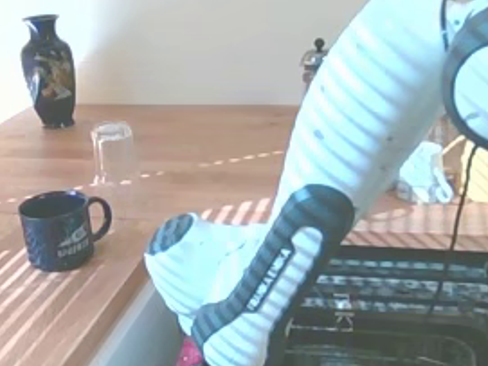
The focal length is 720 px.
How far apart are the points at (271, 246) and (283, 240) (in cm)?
1.5
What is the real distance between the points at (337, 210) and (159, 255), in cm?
24.3
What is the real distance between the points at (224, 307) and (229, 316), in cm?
1.1
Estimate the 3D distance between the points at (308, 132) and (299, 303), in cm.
16.8
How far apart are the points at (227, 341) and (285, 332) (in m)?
0.059
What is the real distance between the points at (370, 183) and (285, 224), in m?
0.085
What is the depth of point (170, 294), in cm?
82.7
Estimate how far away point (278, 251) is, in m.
0.671
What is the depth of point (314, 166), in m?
0.646
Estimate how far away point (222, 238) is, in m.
0.806
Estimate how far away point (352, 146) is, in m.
0.635
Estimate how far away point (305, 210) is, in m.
0.647
